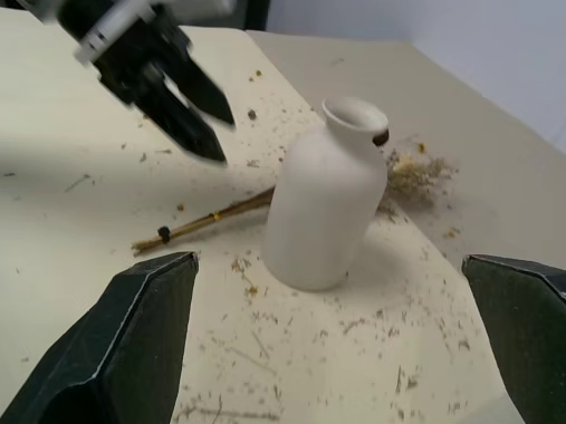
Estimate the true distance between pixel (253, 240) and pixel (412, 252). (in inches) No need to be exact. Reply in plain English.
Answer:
Pixel (412, 252) lies at a distance from pixel (253, 240) of about 6 in.
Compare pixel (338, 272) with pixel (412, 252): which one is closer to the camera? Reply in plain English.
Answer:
From the camera's viewpoint, the closer of pixel (338, 272) and pixel (412, 252) is pixel (338, 272).
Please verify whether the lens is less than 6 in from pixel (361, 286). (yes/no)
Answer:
no
